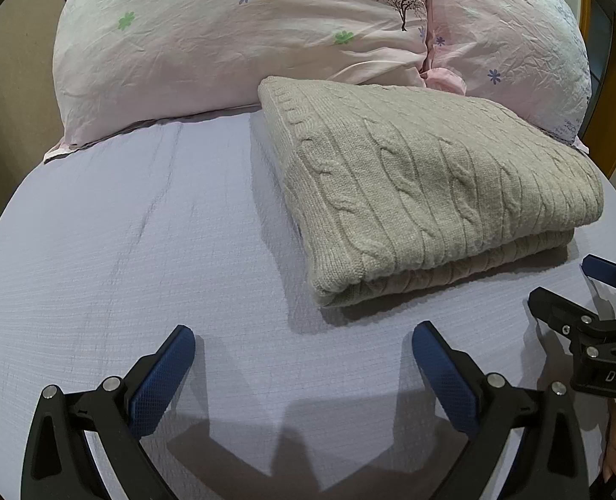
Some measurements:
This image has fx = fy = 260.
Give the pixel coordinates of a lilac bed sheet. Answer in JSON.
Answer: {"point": [135, 252]}
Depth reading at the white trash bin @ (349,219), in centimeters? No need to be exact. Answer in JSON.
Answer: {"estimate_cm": null}
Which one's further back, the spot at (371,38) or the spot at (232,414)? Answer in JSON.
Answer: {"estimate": "spot at (371,38)"}
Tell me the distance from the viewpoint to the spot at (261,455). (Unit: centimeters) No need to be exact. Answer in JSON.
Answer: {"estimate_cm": 9}
